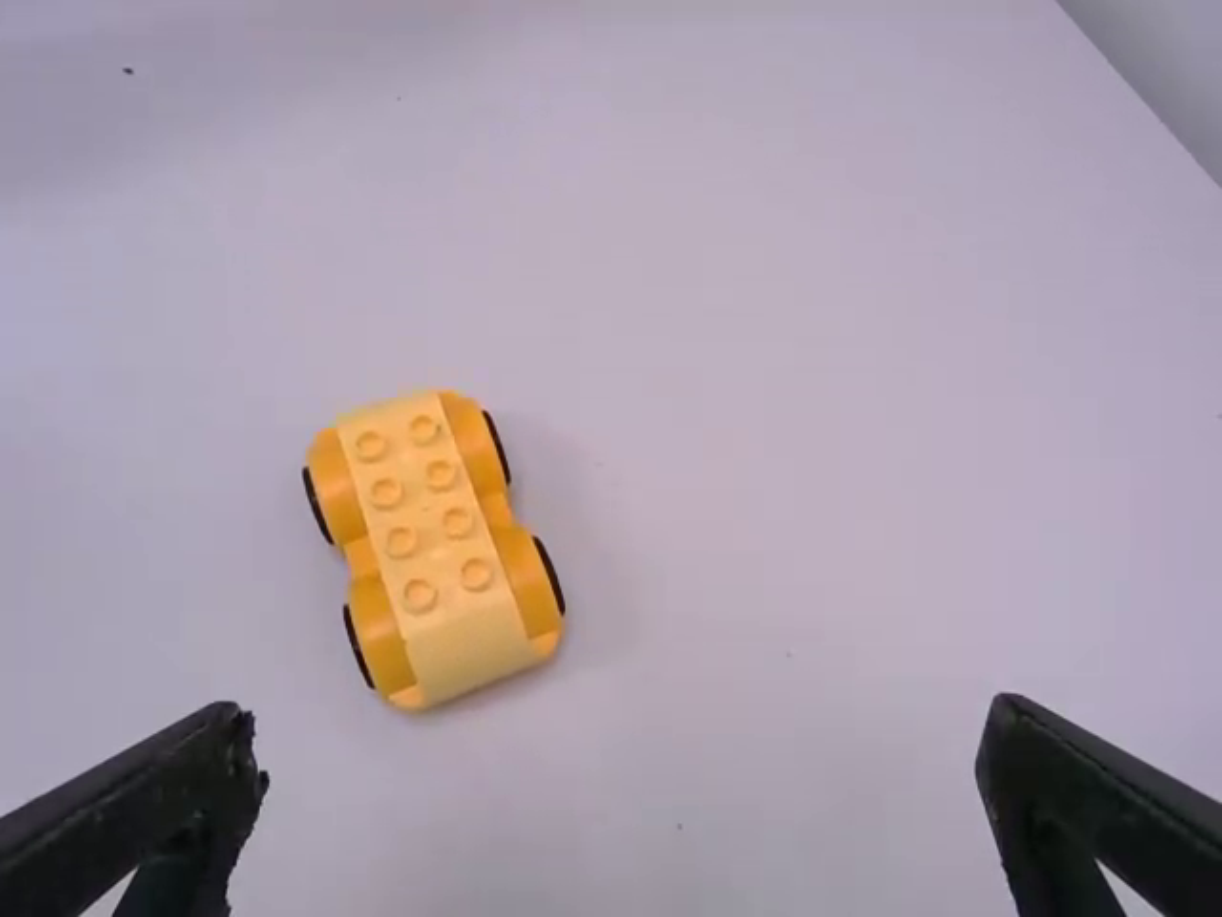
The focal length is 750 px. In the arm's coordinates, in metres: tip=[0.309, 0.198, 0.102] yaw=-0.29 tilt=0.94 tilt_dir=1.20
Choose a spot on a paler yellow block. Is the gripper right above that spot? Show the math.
Paler yellow block: pixel (455, 602)
Going straight down, the gripper lands at: (569, 806)
Error right in the picture: about -0.033 m
Error up in the picture: about 0.049 m
Picture right, in the arm's axes = (cos(yaw), sin(yaw)) = (cos(-0.29), sin(-0.29)) = (0.958, -0.286)
Picture up, in the arm's axes = (-sin(yaw), cos(yaw)) = (0.286, 0.958)
Move = error right * picture right + error up * picture up = -0.033 * (0.958, -0.286) + 0.049 * (0.286, 0.958) = (-0.018, 0.056) m
New position = tip + move = (0.309, 0.198) + (-0.018, 0.056) = (0.291, 0.254) m
Length of the move = sqrt((-0.018)^2 + 0.056^2) = 0.059 m
Lined up (within 0.02 m)? 0.059 >= 0.02, so no
